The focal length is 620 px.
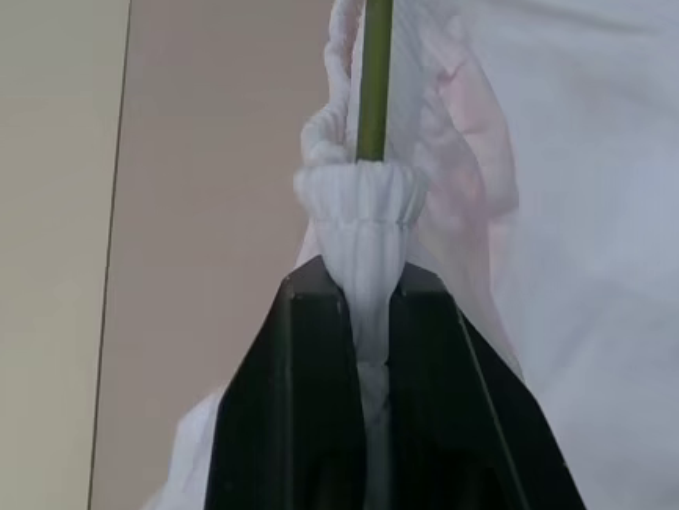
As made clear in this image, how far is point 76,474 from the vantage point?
0.850 feet

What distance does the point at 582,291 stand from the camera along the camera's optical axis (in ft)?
0.704

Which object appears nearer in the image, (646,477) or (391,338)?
(391,338)

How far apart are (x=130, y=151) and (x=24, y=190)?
0.229 ft

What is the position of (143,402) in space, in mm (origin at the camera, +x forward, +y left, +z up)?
(265, 85, -65)

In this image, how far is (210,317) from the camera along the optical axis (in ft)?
0.893

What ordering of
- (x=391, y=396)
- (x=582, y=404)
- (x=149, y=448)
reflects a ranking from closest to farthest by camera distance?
(x=391, y=396), (x=582, y=404), (x=149, y=448)

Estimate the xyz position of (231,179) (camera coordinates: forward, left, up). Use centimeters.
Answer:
(29.8, 5.3, 3.7)

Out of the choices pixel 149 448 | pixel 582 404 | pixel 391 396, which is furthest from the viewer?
pixel 149 448

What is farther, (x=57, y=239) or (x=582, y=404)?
(x=57, y=239)

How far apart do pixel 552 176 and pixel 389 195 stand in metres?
0.168

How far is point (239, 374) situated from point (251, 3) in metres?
0.314

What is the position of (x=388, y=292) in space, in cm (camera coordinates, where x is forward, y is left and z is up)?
(7.8, -0.6, -0.5)

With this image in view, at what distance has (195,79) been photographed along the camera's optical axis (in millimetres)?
330

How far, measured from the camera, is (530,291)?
218 mm

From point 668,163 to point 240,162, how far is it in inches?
7.13

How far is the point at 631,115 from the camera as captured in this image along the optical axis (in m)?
0.232

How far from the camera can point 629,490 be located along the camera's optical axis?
0.657 feet

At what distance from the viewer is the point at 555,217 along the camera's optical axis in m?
0.225

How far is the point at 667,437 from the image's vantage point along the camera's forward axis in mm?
201

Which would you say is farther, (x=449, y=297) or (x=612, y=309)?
(x=612, y=309)

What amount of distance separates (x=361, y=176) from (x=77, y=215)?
0.276 metres

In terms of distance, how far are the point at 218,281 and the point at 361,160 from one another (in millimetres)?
202
